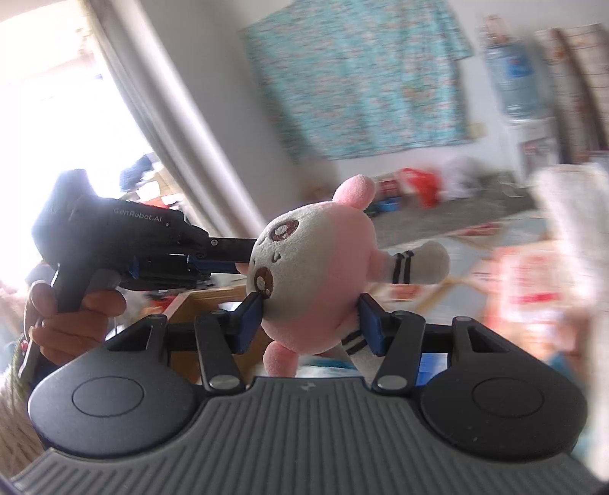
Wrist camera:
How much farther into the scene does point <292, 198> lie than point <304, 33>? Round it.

Roughly 0.5 m farther from the camera.

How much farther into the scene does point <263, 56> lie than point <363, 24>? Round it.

Roughly 0.4 m farther from the camera.

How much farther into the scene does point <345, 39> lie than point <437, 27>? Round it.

Roughly 0.3 m farther from the camera.

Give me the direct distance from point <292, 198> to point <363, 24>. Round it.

About 1.3 m apart.

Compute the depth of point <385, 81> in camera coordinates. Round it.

Depth: 1.5 m.

